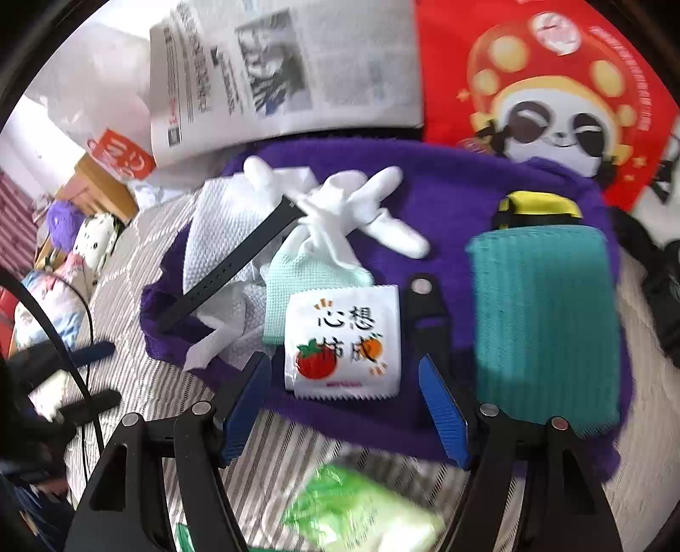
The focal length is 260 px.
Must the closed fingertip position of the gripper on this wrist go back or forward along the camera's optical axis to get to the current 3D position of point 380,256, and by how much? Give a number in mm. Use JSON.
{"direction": "forward", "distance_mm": 51}

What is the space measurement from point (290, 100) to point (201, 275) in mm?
171

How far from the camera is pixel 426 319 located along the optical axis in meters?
0.153

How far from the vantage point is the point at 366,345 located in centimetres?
13.8

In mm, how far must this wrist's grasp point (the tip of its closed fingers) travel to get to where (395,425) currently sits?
48

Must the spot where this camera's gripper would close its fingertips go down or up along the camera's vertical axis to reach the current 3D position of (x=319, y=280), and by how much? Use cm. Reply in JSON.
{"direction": "up", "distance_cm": 4.2}

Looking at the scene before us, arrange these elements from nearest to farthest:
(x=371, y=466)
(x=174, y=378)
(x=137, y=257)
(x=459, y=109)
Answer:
1. (x=371, y=466)
2. (x=459, y=109)
3. (x=174, y=378)
4. (x=137, y=257)

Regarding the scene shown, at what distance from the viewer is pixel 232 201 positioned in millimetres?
185

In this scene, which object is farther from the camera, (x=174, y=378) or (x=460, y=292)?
(x=174, y=378)

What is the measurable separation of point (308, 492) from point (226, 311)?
0.123 m

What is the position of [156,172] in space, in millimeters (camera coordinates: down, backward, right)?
(-143, -234, -232)

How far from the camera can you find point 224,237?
0.183 metres

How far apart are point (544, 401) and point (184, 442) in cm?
14.7

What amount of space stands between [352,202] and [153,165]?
0.840ft

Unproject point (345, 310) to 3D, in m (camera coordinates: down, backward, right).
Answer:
(0.012, -0.146, 0.000)

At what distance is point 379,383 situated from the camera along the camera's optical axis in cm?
13.1

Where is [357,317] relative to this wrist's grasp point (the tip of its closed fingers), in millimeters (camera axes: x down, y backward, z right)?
(-21, -15, 5)

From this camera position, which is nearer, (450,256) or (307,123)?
(450,256)

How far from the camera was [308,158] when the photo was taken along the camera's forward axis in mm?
218

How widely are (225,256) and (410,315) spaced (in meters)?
0.137

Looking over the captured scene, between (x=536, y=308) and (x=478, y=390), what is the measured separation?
0.167 ft

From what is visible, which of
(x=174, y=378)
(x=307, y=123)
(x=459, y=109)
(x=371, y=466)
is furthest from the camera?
(x=307, y=123)

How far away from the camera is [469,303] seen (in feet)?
0.493

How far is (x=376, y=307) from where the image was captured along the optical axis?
0.478 feet

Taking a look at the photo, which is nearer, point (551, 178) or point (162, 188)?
point (551, 178)

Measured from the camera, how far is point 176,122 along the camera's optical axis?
0.596 feet

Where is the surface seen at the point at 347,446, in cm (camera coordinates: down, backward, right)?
(9.2, -13.3, 0.1)
